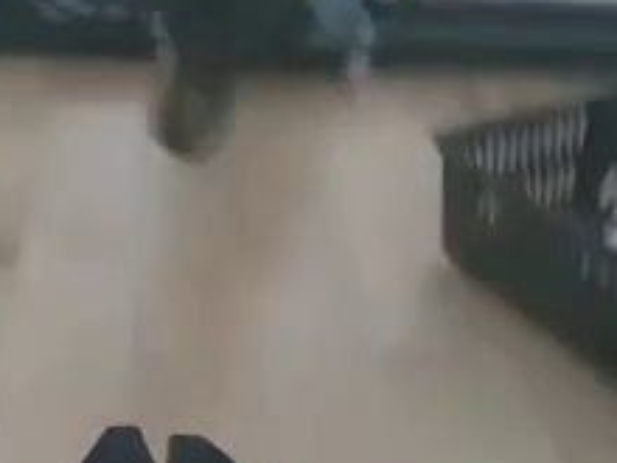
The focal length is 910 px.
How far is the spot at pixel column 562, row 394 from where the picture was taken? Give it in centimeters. 34.8 cm
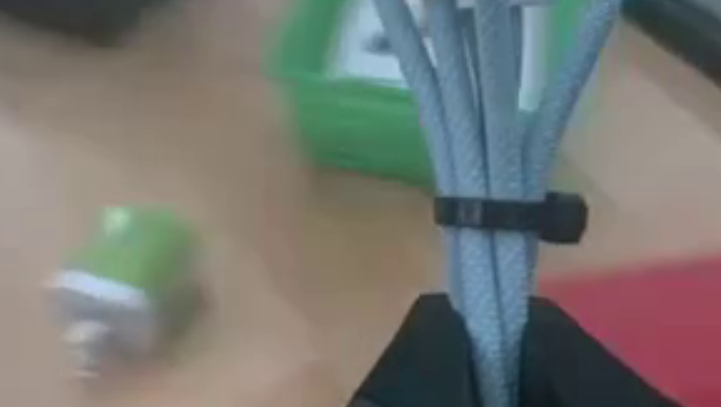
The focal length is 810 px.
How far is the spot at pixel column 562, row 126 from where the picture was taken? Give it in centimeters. 10.3 cm
